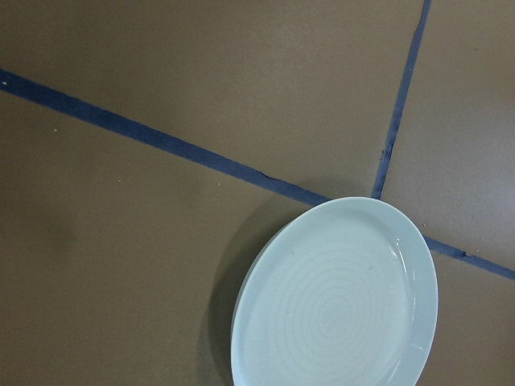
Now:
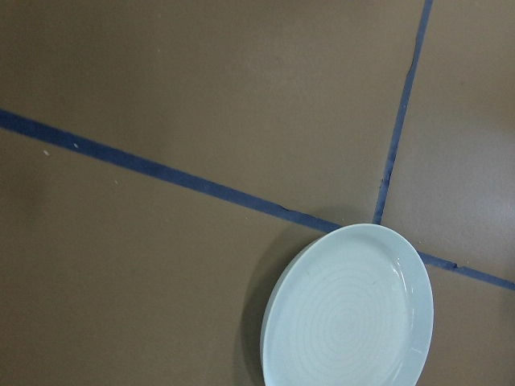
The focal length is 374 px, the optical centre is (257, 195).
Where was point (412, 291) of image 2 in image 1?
[413, 279]
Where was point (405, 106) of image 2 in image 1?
[412, 68]
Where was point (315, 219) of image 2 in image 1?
[304, 190]
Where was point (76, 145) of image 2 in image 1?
[4, 82]
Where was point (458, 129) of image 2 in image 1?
[471, 100]
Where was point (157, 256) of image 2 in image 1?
[108, 223]
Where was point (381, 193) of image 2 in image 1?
[380, 166]
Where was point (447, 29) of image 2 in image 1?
out of view
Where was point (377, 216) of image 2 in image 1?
[376, 192]
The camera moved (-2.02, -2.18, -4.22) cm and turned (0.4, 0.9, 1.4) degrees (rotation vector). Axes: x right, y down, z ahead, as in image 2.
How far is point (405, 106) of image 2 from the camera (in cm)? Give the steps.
Match in image 1: (412, 68)
Lens distortion: small
Corrected for the turn = (412, 68) rotated by (-0.4, -0.9, -1.4) degrees = (402, 68)
Parallax in y = 68 - 106 = -38 px
Pixels from centre = 68 - 195 = -127 px
Depth = (focal length · move down - pixels from centre · move ahead) / parallax = (374 · (-2.18) - (-127) · (-4.22)) / (-38) = (-815.32 - 535.94) / (-38) = -1351.26 / (-38) = 35.6 cm
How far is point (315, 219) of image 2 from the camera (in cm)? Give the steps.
Match in image 1: (304, 190)
Lens distortion: small
Corrected for the turn = (304, 190) rotated by (-0.4, -0.9, -1.4) degrees = (298, 192)
Parallax in y = 192 - 219 = -27 px
Pixels from centre = 192 - 195 = -3 px
Depth = (focal length · move down - pixels from centre · move ahead) / parallax = (374 · (-2.18) - (-3) · (-4.22)) / (-27) = (-815.32 - 12.66) / (-27) = -827.98 / (-27) = 30.7 cm
